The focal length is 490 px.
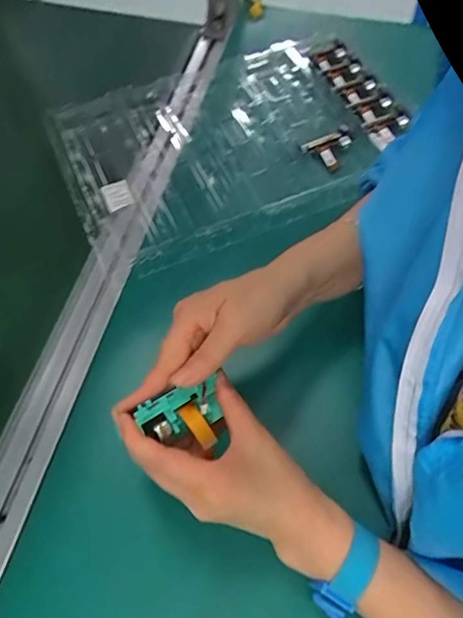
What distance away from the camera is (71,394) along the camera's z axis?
0.475 metres

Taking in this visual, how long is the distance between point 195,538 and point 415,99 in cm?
57.9

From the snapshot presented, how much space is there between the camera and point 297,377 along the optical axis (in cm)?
48.3

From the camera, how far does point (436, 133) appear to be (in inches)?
13.38

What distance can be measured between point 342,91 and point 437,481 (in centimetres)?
55.3

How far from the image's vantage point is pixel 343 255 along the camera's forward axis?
412 mm

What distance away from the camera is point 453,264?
26.5cm

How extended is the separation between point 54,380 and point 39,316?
0.079m

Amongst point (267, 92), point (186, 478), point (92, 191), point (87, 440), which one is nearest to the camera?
point (186, 478)

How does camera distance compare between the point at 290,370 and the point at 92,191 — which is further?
the point at 92,191

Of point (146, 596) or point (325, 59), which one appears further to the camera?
point (325, 59)

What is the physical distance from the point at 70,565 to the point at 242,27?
74.3 cm

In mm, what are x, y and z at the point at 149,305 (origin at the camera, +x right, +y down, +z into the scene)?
(-88, -4, 527)

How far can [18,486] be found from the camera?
444 millimetres

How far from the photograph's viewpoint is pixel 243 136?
62.0 centimetres

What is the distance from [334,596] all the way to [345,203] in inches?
15.76

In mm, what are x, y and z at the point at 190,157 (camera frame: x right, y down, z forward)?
(-51, -189, 617)

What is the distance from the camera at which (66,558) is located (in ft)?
1.474

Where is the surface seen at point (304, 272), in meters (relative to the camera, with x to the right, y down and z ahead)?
(0.057, -0.029, 0.387)

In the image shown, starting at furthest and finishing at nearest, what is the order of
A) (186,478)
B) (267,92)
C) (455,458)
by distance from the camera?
(267,92) → (186,478) → (455,458)

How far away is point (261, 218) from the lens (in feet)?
1.817

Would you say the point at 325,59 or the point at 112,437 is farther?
the point at 325,59

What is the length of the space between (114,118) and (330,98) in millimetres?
296
